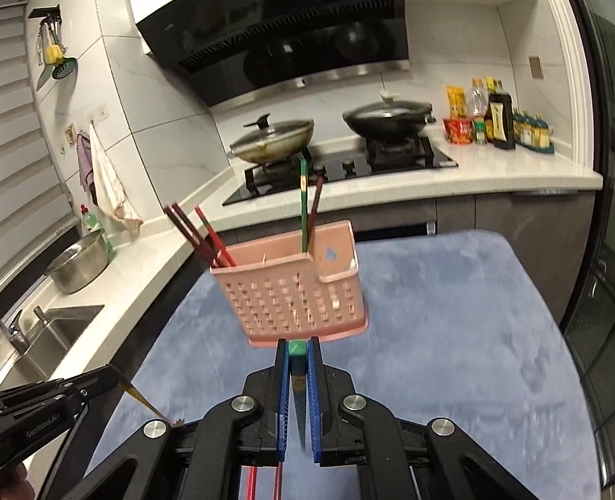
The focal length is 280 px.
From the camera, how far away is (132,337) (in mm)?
510

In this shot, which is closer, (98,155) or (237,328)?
(237,328)

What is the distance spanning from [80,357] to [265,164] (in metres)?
0.908

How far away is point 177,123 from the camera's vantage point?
0.958m

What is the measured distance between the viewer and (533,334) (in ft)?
0.953

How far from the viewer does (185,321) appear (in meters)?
0.520

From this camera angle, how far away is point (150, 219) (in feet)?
2.878

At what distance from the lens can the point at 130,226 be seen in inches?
33.87

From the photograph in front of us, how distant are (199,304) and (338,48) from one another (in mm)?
1030

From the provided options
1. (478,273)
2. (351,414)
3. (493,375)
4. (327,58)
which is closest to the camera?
(351,414)

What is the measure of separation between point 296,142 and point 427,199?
47.7cm

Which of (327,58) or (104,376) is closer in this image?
(104,376)

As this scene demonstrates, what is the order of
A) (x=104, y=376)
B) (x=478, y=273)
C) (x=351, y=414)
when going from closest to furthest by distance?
(x=351, y=414), (x=104, y=376), (x=478, y=273)

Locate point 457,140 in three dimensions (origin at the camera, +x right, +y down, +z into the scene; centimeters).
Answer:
(59.4, -45.0, 96.3)

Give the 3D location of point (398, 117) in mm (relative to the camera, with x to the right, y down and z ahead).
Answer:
(276, -409, 774)

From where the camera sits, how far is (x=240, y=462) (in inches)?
2.32

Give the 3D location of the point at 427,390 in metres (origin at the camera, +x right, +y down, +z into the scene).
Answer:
(0.144, 0.161, 0.285)

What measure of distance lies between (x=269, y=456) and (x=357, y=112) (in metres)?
1.036

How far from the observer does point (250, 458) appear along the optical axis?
0.197ft

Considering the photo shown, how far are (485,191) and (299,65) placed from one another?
84.0cm

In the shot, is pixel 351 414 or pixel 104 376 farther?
pixel 104 376

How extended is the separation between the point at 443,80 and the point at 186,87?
1.112m

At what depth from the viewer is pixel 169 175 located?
90.2 centimetres
